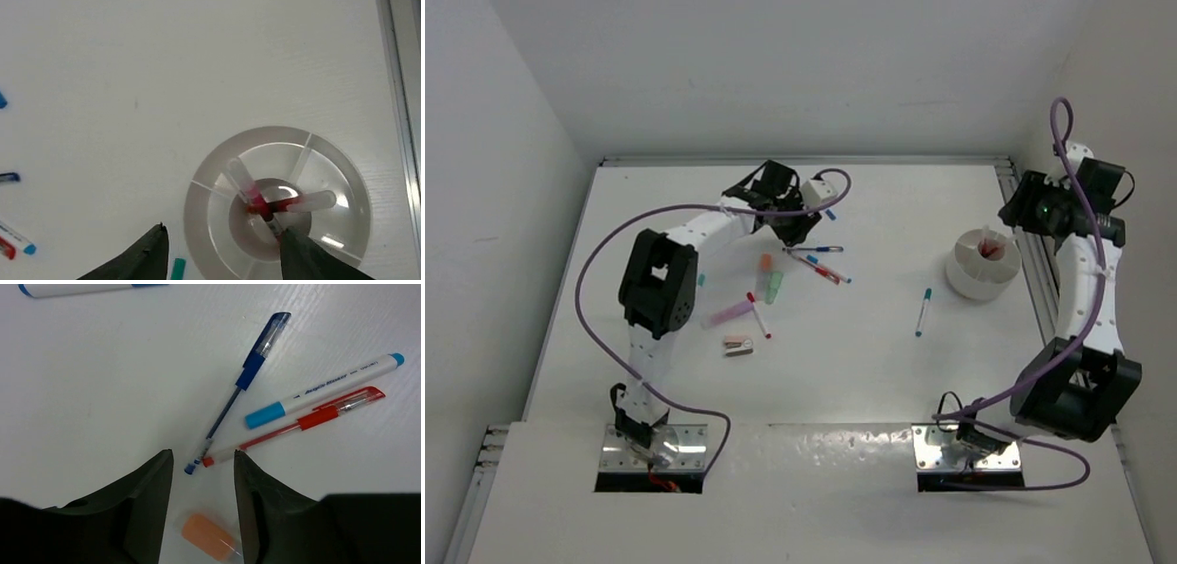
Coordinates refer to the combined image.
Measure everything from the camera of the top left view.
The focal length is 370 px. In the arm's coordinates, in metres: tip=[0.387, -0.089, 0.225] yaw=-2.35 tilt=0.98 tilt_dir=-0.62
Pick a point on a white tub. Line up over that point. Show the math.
White tub: at (338, 175)
Where the gripper would land: (267, 226)
Error right in the image ≈ 0.054 m
Error up in the image ≈ 0.039 m
Image right, in the arm's axes = (cos(yaw), sin(yaw)) = (cos(-2.35), sin(-2.35)) = (-0.703, -0.711)
Image up, in the arm's axes = (-sin(yaw), cos(yaw)) = (0.711, -0.703)
Move = error right * image right + error up * image up = 0.054 * (-0.703, -0.711) + 0.039 * (0.711, -0.703) = (-0.010, -0.066) m
Target = tip + move = (0.387, -0.089) + (-0.010, -0.066) = (0.377, -0.155) m
Length of the move = sqrt((-0.010)^2 + (-0.066)^2) = 0.067 m
Lined up to begin with (within 0.02 m)? 0.067 >= 0.02, so no
